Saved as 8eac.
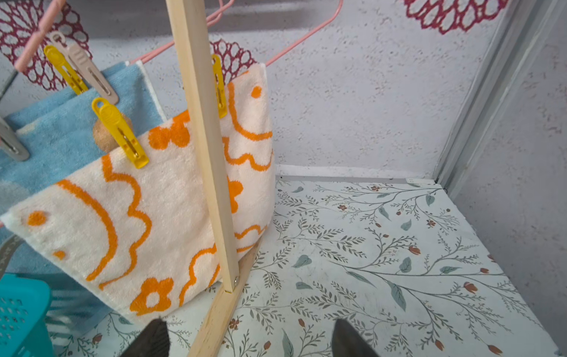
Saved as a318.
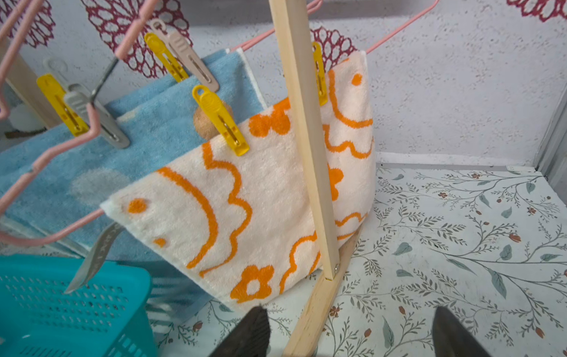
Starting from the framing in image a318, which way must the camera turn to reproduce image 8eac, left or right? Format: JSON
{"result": "right"}
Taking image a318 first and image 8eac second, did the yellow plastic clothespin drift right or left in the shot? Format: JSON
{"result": "left"}
